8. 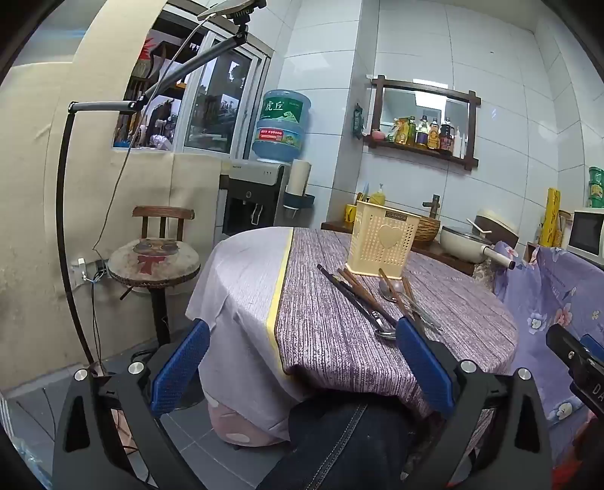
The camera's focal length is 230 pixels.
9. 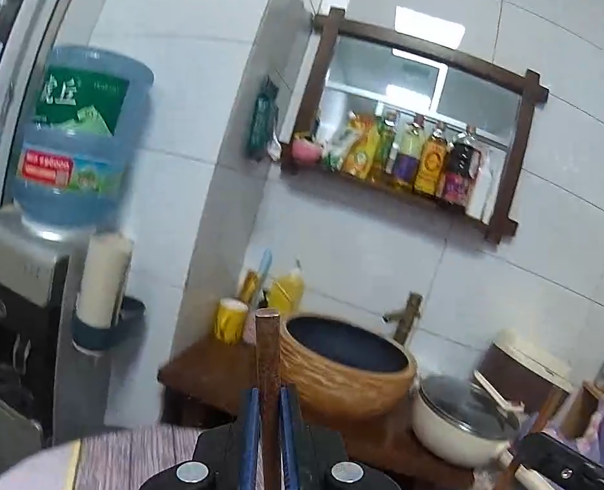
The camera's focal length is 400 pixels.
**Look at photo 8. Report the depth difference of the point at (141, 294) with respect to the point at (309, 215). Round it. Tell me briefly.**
About -17 in.

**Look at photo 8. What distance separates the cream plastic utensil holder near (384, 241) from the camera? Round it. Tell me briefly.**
Roughly 19 in from the viewpoint.

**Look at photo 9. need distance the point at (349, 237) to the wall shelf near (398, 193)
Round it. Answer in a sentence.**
That's roughly 9 in.

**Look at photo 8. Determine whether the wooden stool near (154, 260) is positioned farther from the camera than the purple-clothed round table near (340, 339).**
yes

